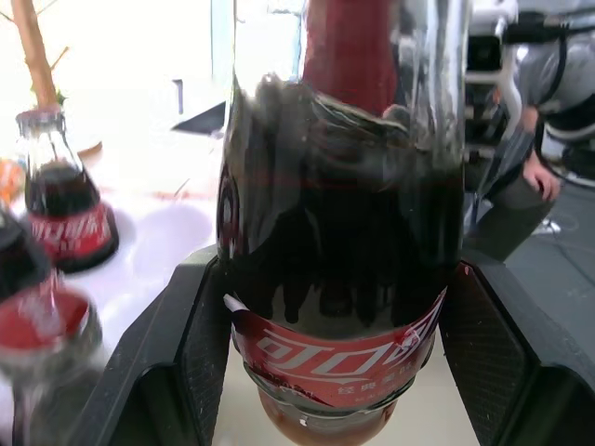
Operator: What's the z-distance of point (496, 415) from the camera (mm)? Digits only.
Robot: 65
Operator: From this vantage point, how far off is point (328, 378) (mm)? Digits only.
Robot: 73
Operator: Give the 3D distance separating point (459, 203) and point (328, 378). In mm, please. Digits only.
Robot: 43
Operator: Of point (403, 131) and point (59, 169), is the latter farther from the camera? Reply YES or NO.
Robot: YES.
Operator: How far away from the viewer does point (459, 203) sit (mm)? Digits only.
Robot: 68
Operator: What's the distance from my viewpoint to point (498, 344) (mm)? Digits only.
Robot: 64
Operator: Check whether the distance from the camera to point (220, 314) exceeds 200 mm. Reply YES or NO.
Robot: NO.
